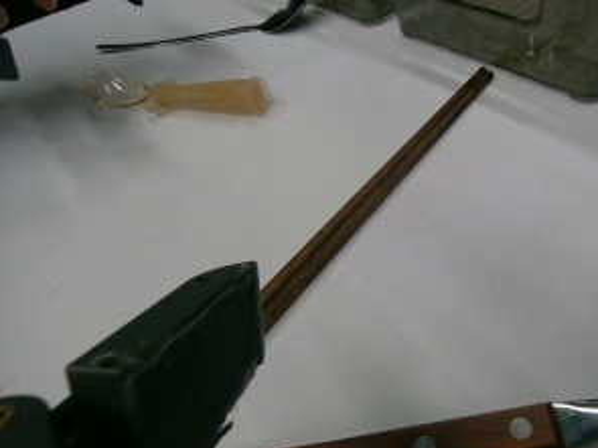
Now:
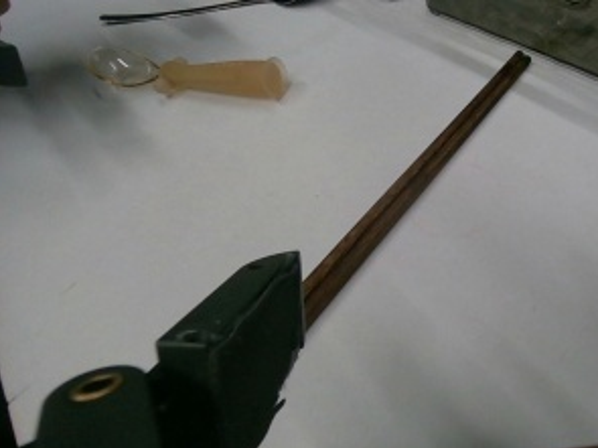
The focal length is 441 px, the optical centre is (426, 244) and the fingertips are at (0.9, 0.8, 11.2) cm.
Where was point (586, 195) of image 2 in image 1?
[540, 190]
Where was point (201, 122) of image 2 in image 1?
[188, 137]
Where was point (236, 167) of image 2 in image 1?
[220, 175]
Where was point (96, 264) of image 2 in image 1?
[85, 266]
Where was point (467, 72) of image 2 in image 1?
[435, 87]
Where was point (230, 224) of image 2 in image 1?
[212, 225]
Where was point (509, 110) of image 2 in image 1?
[473, 118]
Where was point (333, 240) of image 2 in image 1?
[307, 235]
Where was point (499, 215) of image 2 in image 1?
[461, 210]
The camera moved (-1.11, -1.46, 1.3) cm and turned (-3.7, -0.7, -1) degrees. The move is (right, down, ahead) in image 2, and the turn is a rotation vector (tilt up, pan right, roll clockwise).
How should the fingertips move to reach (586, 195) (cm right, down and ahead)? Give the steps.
In image 1: (540, 190)
Lens distortion: small
With the camera's turn undone = (540, 190) rotated by (3.7, 0.7, 1) degrees = (548, 163)
Shift in x = 548 - 586 = -38 px
Pixels from centre = 548 - 426 = 122 px
Depth = (focal length · move right - pixels from centre · move ahead) / shift = (441 · (-1.11) - 122 · 1.3) / (-38) = (-489.51 - 158.6) / (-38) = -648.11 / (-38) = 17.1 cm
Right of the camera = (x - centre x) · depth / focal length = (586 - 426) · 17.1 / 441 = 6.2 cm
Down from the camera = (y - centre y) · depth / focal length = (195 - 244) · 17.1 / 441 = -1.9 cm
Offset = (right, down, depth) - fingertips = (6.2, -1.9, 17.1) - (0.9, 0.8, 11.2) = (5.3, -2.7, 5.9) cm
Would the fingertips close on that exact spot? no
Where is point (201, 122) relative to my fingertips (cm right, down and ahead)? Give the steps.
In image 1: (188, 137)
Lens distortion: small
With the camera's turn undone = (188, 137) rotated by (3.7, 0.7, 1) degrees = (193, 103)
Shift in y = 103 - 122 = -19 px
Pixels from centre = 103 - 244 = -141 px
Depth = (focal length · move down - pixels from centre · move ahead) / shift = (441 · (-1.46) - (-141) · 1.3) / (-19) = (-643.86 - (-183.3)) / (-19) = -460.56 / (-19) = 24.2 cm
Right of the camera = (x - centre x) · depth / focal length = (201 - 426) · 24.2 / 441 = -12.3 cm
Down from the camera = (y - centre y) · depth / focal length = (122 - 244) · 24.2 / 441 = -6.7 cm
Offset = (right, down, depth) - fingertips = (-12.3, -6.7, 24.2) - (0.9, 0.8, 11.2) = (-13.2, -7.5, 13.0) cm
Would the fingertips close on that exact spot? no
